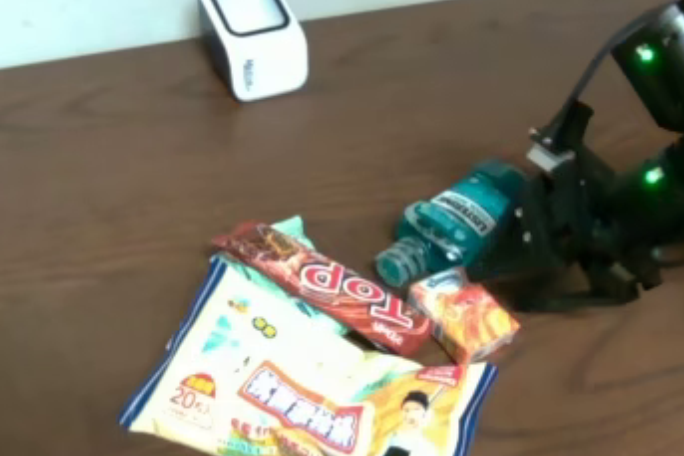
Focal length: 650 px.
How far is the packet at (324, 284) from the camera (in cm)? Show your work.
True span ≈ 16.8 cm
Edge pixels: (234, 232), (424, 342)
Span in pixels = √((424 - 234)² + (342 - 232)²) = 220 px
Depth = focal length × true span / span in pixels = 650 × 16.8 / 220 = 49.6 cm
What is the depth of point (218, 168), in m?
0.620
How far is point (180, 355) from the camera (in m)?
0.435
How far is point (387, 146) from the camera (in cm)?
65.5
